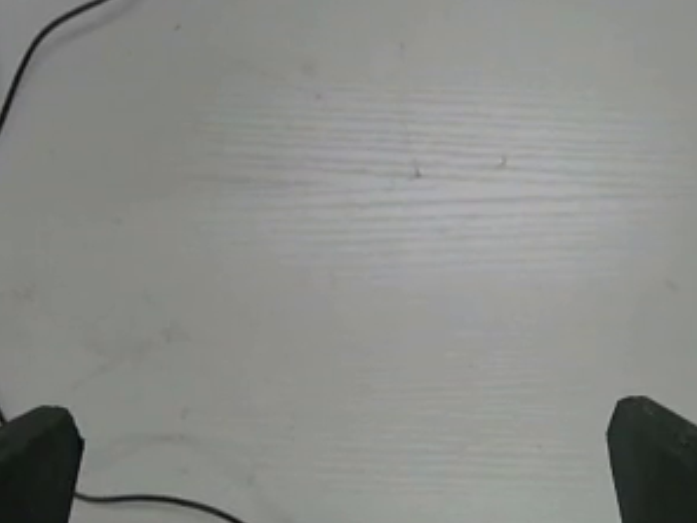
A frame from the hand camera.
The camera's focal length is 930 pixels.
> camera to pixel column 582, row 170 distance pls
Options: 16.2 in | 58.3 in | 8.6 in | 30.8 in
16.2 in
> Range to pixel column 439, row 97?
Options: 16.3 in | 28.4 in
16.3 in
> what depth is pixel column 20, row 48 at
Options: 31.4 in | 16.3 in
16.3 in
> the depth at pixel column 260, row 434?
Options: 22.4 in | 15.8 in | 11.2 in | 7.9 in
15.8 in
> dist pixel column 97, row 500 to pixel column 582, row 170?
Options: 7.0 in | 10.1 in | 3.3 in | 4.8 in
10.1 in
